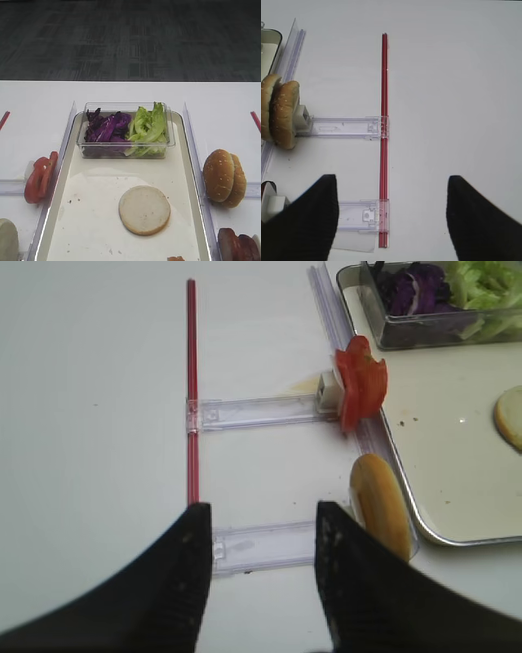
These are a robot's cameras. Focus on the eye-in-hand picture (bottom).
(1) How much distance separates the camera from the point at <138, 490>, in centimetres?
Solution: 36.2
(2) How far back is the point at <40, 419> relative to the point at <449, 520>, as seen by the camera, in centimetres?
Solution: 6.1
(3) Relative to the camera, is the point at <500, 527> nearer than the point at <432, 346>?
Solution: yes
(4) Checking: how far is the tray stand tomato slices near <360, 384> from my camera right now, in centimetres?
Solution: 36.7
